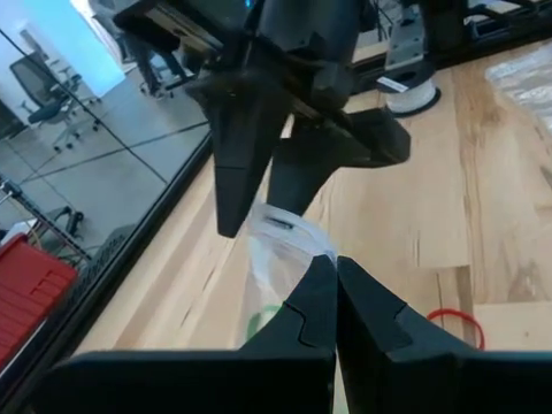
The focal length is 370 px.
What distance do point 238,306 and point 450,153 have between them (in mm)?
234

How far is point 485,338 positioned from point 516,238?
3.04 inches

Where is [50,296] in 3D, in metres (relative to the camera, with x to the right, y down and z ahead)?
(-0.664, 0.263, 1.139)

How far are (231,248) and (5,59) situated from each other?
532.3cm

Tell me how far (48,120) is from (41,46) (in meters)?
0.890

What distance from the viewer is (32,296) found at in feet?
3.657

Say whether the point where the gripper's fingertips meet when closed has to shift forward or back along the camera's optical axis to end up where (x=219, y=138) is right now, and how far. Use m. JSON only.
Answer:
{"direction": "forward", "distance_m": 0.077}

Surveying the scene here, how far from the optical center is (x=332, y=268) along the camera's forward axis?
0.091 meters

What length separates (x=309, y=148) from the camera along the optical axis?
215 millimetres

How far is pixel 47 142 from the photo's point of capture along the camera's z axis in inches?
183.24

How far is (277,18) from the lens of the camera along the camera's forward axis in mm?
184

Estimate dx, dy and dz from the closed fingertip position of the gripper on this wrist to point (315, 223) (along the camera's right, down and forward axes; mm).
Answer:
(20, -4, 241)

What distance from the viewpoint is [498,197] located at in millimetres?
269

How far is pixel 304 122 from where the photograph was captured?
0.729ft

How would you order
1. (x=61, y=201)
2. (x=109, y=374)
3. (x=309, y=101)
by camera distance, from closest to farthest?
(x=109, y=374)
(x=309, y=101)
(x=61, y=201)

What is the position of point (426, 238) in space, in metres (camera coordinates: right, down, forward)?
(0.113, 0.024, 0.273)

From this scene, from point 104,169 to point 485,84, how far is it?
3.540m

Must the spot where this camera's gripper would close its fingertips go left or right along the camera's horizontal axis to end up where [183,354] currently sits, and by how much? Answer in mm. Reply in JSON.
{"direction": "left", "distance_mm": 27}

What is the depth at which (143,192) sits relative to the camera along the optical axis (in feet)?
8.581

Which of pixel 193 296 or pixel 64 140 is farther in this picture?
pixel 64 140

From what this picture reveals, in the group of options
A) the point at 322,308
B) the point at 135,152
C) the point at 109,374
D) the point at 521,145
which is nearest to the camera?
the point at 109,374

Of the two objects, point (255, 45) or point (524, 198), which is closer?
point (255, 45)

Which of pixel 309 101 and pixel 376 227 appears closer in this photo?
pixel 309 101

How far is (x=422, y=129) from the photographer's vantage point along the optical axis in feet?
1.251

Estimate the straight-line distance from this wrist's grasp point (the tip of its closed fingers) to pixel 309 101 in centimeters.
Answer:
12.0

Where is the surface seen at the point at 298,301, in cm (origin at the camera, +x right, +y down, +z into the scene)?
(0.5, 1.9, 7.3)

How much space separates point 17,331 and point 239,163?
1.181m
